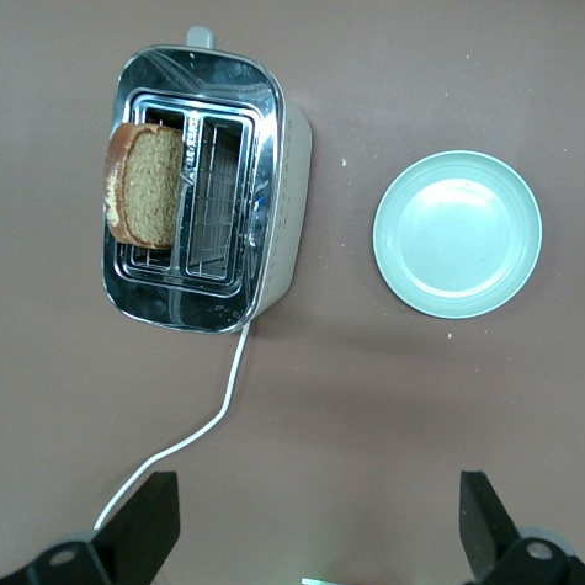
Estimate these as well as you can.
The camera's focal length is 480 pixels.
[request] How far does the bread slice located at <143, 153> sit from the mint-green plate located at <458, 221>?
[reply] 35.6 centimetres
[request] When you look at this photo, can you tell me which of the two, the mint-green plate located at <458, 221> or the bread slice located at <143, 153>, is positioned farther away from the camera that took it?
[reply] the mint-green plate
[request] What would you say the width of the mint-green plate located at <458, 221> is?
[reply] 19.7 centimetres
